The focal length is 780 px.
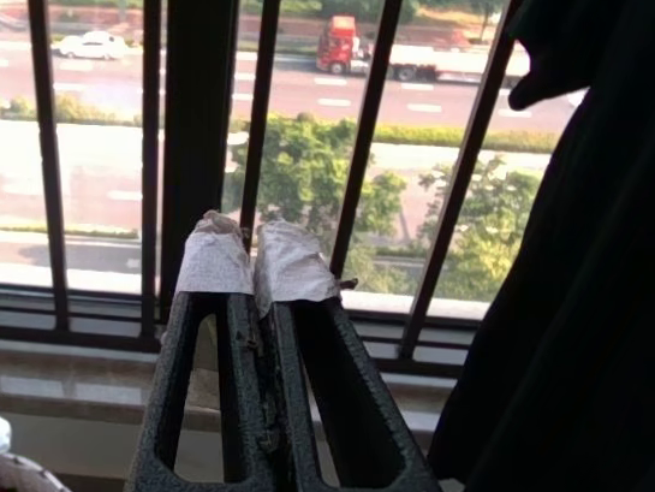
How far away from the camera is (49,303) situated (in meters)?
1.161

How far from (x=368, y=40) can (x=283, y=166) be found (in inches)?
7.81

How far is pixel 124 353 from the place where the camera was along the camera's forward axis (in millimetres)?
1190

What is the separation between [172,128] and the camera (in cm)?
94.6

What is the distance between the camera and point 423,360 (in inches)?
47.48

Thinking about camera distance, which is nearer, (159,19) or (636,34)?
(636,34)

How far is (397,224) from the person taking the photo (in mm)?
1095

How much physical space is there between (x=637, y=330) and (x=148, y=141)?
2.218 ft

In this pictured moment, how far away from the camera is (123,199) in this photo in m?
1.054

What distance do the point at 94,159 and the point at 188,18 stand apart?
255 millimetres

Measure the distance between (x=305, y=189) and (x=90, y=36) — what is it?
338mm

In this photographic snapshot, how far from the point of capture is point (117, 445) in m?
1.199

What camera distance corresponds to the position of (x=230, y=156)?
100.3 centimetres

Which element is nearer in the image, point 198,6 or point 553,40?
point 553,40

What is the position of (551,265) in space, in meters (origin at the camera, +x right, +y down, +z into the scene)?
(0.145, 0.013, 0.550)

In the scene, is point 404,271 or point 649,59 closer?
point 649,59

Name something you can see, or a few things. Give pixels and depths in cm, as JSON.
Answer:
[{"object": "laundry basket", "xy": [29, 484], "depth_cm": 91.7}]

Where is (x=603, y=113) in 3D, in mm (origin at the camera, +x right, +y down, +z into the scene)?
(153, -75, 477)
